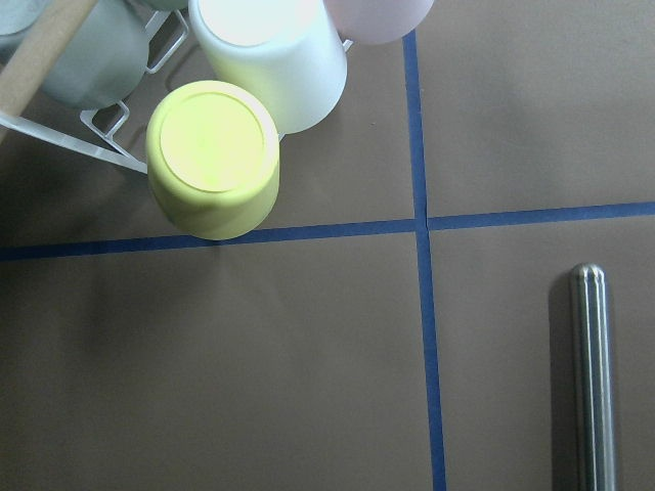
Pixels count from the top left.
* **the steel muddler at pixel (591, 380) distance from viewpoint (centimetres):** 34.2
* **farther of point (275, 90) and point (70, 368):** point (70, 368)
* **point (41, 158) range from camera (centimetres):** 36.6
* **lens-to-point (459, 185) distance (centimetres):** 35.6
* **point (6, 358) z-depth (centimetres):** 36.9
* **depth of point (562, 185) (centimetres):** 35.3
